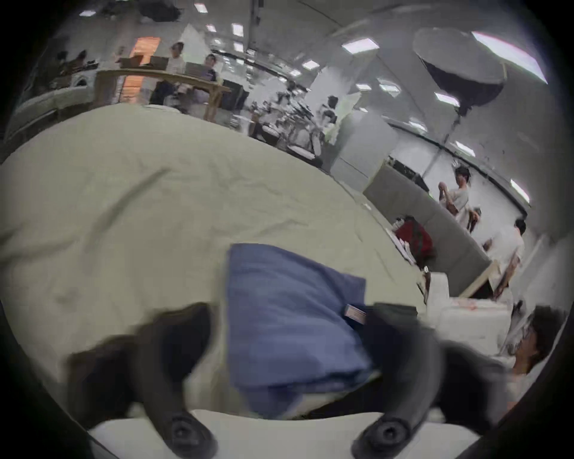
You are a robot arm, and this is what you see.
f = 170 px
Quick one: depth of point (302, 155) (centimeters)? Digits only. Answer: 286.3
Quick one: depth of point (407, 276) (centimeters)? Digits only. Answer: 54.5
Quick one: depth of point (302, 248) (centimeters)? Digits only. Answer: 33.0
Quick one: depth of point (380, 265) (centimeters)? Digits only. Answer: 47.1
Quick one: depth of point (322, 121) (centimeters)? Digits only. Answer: 254.4
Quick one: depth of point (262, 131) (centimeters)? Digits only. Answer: 319.1
